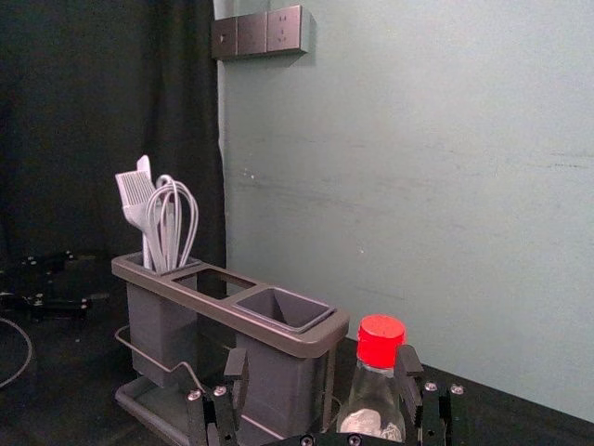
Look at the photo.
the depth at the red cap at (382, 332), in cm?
22.7 cm.
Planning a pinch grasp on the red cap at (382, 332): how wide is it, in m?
0.028 m.
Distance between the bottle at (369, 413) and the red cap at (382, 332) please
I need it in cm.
5.4 cm.
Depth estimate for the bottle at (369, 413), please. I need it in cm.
23.2 cm.
